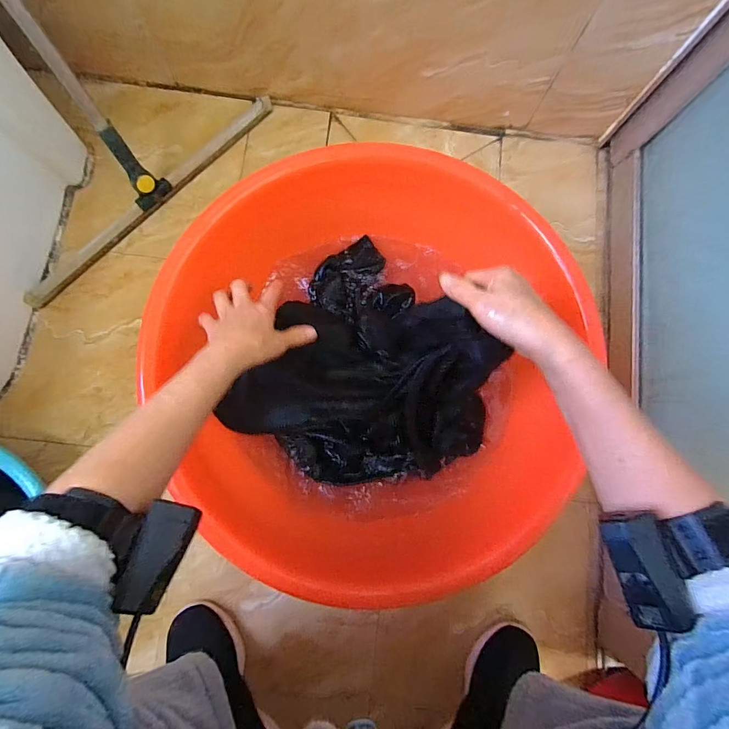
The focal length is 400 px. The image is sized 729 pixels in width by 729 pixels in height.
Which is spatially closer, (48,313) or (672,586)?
(672,586)

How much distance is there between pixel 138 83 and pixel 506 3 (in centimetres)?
59.8

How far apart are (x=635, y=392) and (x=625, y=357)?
0.055m

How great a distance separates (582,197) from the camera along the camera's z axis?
66.9 centimetres

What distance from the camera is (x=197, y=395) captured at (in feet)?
1.125

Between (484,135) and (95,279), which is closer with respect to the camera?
(95,279)

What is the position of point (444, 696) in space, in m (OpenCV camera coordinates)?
(0.110, 0.460, 0.548)

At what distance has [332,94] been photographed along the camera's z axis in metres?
0.659

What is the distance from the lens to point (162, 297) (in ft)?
1.507

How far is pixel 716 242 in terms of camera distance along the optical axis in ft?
1.587

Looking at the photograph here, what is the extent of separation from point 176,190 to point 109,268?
16.6 centimetres

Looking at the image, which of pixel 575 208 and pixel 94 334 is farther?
pixel 575 208

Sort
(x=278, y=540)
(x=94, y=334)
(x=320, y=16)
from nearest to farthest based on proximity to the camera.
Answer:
(x=278, y=540) < (x=320, y=16) < (x=94, y=334)

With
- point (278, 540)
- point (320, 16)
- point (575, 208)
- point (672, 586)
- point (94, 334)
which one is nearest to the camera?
point (672, 586)

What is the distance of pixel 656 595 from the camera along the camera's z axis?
0.245 m

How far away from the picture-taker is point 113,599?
250 mm

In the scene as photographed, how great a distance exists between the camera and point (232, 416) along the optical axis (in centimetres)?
50.7

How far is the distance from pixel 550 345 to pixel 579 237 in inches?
17.57

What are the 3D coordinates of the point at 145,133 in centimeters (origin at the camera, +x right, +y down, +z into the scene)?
(-36.5, -38.6, 66.2)

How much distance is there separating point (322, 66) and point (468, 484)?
66.2cm

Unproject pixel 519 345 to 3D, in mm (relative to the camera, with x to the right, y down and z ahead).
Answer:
(132, -16, 336)

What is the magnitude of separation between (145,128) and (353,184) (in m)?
0.398

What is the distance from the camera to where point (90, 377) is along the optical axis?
598 mm
